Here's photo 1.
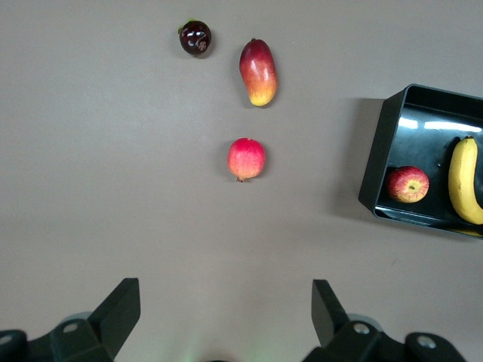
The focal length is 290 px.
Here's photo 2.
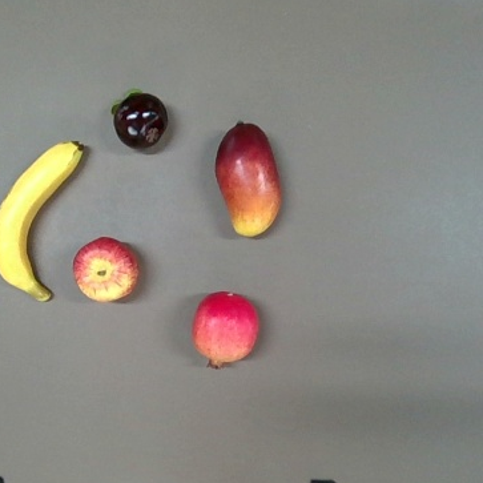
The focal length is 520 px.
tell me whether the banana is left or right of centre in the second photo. left
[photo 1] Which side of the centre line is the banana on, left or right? right
